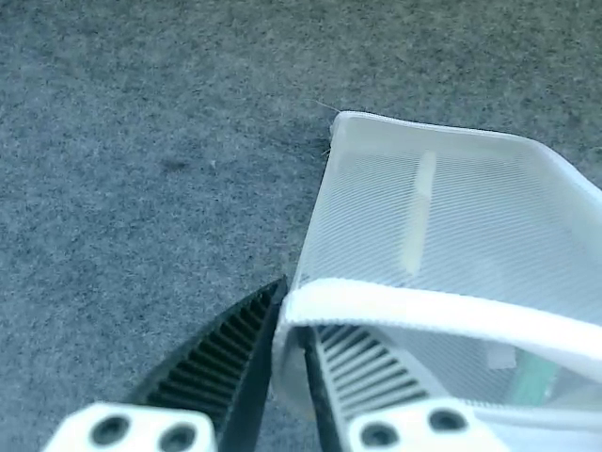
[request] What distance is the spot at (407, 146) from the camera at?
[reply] 27.8 cm
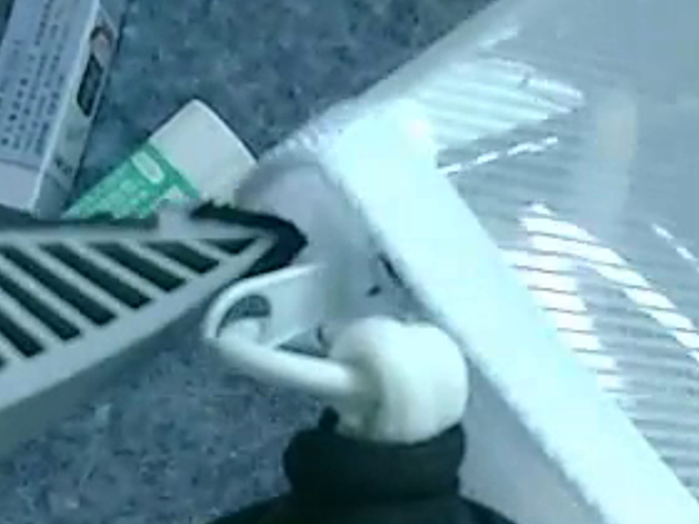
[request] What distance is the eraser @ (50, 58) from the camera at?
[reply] 22.2 cm
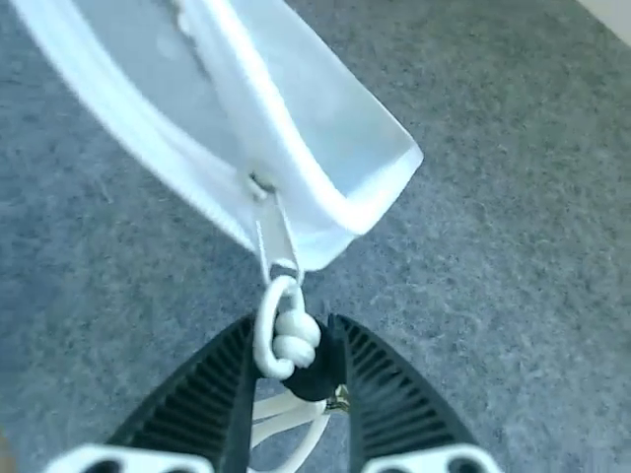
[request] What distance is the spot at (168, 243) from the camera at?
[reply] 24.7 cm
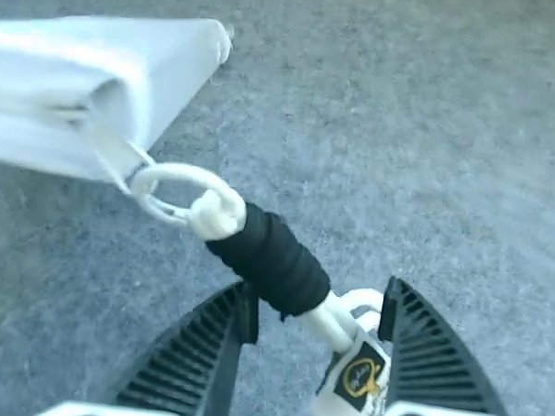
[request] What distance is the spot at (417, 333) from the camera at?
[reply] 10.0 cm
